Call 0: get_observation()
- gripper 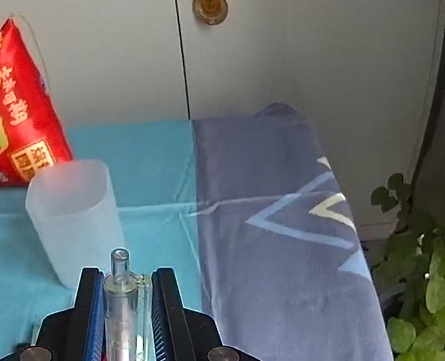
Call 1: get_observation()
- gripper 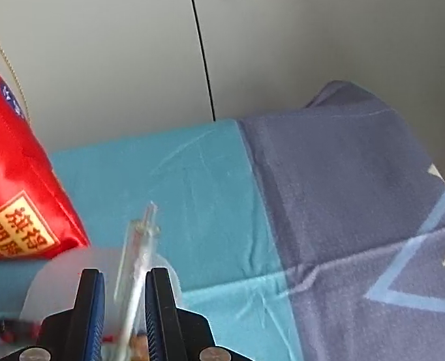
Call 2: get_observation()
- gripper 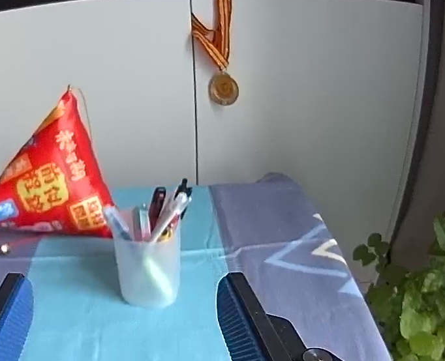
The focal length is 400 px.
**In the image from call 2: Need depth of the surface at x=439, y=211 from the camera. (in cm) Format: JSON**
{"value_cm": 88.9}

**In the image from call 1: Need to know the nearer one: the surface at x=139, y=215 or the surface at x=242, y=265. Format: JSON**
{"value": "surface at x=242, y=265"}

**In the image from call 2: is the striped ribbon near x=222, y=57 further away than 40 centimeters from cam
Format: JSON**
{"value": true}

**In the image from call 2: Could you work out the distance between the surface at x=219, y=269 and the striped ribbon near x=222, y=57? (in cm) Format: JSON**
{"value_cm": 44.0}

